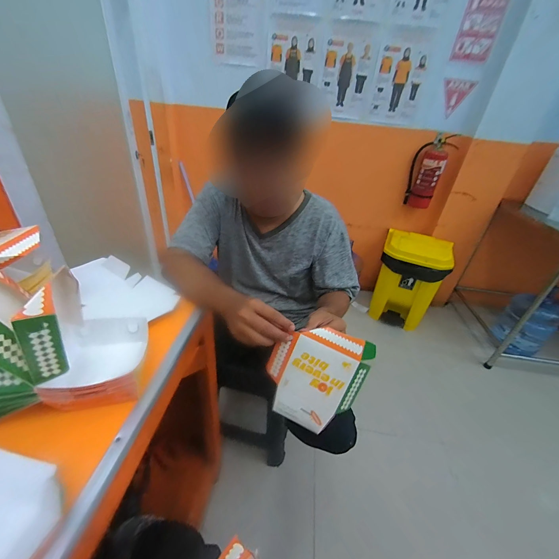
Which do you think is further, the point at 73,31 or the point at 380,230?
the point at 380,230

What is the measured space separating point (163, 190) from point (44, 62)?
30.28 inches

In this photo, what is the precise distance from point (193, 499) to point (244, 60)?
1993mm

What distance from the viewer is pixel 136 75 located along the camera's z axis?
1.369 metres

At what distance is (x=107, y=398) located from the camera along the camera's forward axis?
1.173 ft

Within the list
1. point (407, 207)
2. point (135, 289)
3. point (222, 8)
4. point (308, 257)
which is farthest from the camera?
point (407, 207)

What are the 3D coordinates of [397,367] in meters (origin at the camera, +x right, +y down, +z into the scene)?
(0.826, 0.620, 1.874)

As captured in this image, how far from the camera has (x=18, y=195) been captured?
78.5 cm

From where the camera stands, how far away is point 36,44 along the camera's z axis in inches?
41.08

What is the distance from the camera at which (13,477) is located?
0.291 meters

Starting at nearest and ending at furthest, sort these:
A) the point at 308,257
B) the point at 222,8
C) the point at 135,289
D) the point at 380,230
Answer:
the point at 135,289 < the point at 308,257 < the point at 222,8 < the point at 380,230

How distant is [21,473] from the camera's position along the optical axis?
0.295 m

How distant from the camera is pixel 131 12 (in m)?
1.222

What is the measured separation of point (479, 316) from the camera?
1708 millimetres

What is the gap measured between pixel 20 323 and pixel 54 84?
1.410 metres

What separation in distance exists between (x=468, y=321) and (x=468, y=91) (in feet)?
4.413

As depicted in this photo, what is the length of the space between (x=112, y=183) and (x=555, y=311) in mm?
2535

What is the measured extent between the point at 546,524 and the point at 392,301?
59.42 inches

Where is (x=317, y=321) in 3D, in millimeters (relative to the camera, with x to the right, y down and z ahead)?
(72, 80, 505)

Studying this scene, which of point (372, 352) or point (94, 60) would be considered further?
point (94, 60)

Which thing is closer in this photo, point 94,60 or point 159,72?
point 94,60

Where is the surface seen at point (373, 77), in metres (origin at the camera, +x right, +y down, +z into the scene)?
(0.494, -1.063, 1.407)

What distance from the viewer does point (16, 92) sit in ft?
3.471
